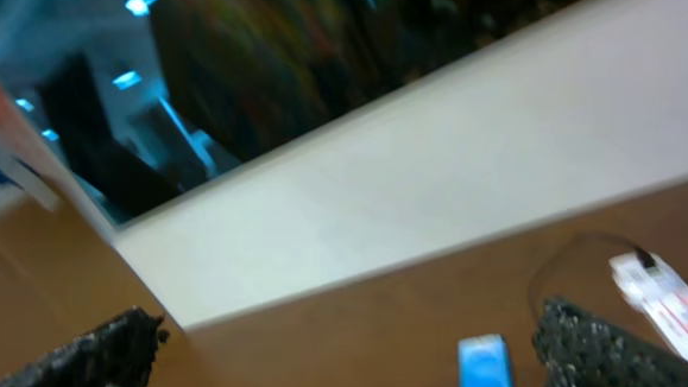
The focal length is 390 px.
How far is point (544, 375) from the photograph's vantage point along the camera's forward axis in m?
0.54

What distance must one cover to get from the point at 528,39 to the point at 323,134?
1.410 feet

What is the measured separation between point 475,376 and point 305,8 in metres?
0.75

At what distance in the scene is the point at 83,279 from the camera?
1.02 m

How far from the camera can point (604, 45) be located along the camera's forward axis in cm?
67.4

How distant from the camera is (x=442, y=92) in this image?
2.475 ft

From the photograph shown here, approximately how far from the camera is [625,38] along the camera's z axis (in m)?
0.66

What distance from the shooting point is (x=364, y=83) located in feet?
2.76

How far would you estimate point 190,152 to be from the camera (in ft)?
3.25

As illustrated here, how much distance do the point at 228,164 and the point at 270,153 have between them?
131mm

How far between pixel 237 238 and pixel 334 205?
0.29 m

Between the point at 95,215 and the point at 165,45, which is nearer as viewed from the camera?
the point at 165,45

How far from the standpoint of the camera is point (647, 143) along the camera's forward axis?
727 mm

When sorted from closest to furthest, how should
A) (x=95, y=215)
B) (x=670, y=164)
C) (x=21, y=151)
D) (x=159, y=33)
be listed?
1. (x=670, y=164)
2. (x=159, y=33)
3. (x=21, y=151)
4. (x=95, y=215)

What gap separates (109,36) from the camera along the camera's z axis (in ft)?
2.94

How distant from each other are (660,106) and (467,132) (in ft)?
1.08

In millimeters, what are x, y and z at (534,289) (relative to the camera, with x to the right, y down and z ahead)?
(332, 167, 679)

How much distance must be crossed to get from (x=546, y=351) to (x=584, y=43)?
0.76 metres

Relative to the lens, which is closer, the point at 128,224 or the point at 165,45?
the point at 165,45

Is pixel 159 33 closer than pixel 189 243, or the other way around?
pixel 159 33

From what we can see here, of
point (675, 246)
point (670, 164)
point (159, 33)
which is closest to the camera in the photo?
point (675, 246)

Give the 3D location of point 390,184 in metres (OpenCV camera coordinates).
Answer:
(0.103, -0.020, 0.864)

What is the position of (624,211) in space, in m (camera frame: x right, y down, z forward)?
(0.526, 0.034, 0.729)
